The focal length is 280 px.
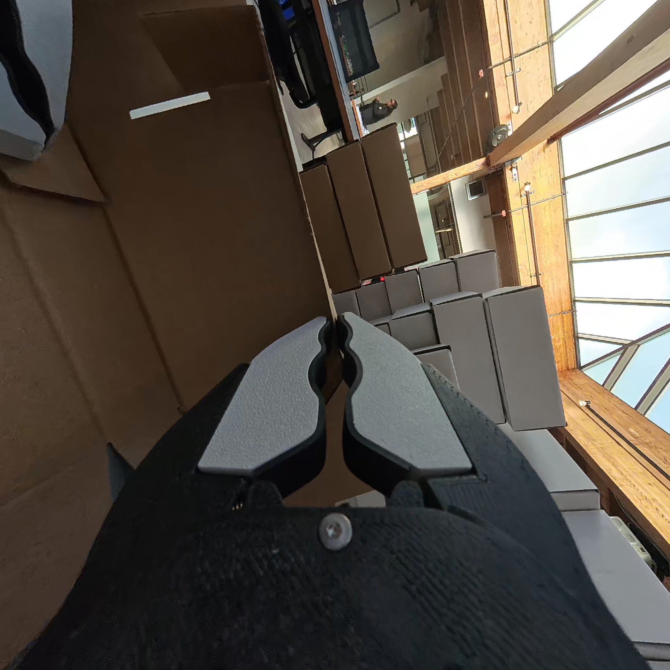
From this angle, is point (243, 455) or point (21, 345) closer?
point (243, 455)

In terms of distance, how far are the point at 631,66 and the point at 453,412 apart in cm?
404.3

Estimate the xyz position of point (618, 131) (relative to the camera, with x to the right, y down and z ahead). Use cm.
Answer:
(455.1, -327.4, 451.1)

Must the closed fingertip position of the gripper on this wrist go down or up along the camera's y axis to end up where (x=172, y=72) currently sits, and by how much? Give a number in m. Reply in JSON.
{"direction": "up", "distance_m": 0.109}

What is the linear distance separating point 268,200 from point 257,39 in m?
0.060

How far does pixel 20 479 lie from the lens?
0.310 feet

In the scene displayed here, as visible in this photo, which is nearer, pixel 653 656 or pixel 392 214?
pixel 653 656

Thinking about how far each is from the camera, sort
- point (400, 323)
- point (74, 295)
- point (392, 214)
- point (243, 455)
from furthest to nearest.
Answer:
point (400, 323)
point (392, 214)
point (74, 295)
point (243, 455)

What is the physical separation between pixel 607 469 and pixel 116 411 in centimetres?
582.2

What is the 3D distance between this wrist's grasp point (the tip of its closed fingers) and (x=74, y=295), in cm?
11.7

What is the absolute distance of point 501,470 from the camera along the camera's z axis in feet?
0.208

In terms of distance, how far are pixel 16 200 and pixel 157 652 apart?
0.158 meters

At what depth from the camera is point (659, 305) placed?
15.562 feet

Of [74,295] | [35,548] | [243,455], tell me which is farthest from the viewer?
[74,295]

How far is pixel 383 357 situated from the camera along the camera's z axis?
99mm

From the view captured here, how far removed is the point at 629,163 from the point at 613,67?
3.180 m

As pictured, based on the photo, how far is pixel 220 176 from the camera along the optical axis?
5.41 inches

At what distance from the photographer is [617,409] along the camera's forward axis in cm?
496.7

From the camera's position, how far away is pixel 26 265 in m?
0.110

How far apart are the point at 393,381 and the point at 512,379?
11.23 inches

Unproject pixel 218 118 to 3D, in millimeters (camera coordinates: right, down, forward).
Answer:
(-55, -103, 133)

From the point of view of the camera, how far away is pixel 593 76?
8.547 feet

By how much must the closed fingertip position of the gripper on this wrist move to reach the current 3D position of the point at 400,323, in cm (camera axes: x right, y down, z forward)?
(8.2, -0.7, 21.2)

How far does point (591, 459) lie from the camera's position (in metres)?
4.179

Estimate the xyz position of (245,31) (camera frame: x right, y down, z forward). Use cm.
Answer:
(-3.6, -12.1, 11.2)

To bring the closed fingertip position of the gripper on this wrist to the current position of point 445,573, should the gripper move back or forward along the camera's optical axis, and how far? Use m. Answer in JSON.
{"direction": "back", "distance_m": 0.100}

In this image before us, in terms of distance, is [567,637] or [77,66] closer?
[567,637]
